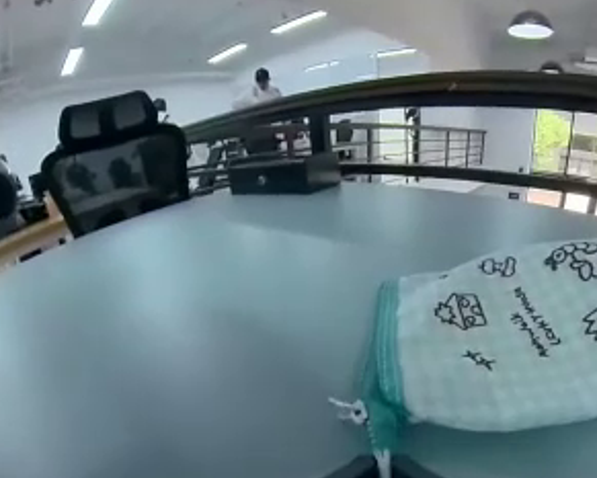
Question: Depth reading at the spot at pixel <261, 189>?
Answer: ~78.9 centimetres

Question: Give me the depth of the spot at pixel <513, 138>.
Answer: ~520.2 centimetres

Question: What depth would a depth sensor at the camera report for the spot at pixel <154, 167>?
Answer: ~116.7 centimetres

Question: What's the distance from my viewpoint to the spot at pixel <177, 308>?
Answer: ~29.0 centimetres

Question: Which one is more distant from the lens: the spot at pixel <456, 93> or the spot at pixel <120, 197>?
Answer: the spot at pixel <120, 197>

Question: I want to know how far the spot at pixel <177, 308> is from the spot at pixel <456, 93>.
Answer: ~71.8 centimetres

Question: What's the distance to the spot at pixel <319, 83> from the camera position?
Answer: ~597.1 centimetres

